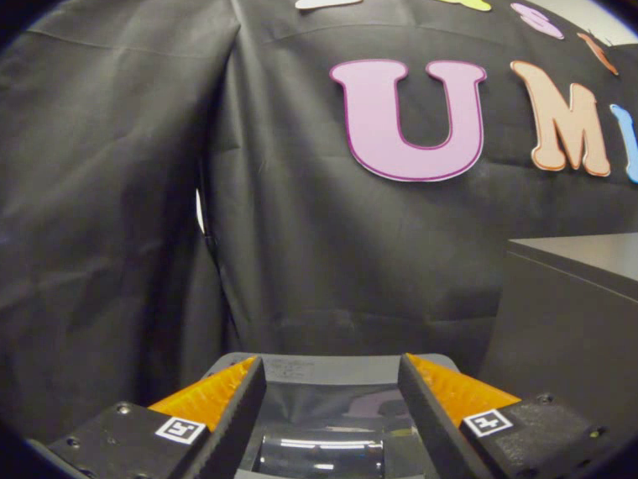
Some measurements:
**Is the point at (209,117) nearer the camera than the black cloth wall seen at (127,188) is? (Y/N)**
N

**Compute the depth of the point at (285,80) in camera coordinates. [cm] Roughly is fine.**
47 centimetres

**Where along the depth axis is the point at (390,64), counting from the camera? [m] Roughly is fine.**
0.42 metres

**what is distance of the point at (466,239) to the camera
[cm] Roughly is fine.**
48 centimetres

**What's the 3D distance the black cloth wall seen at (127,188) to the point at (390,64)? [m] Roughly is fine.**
0.51 metres

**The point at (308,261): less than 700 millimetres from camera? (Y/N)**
Y

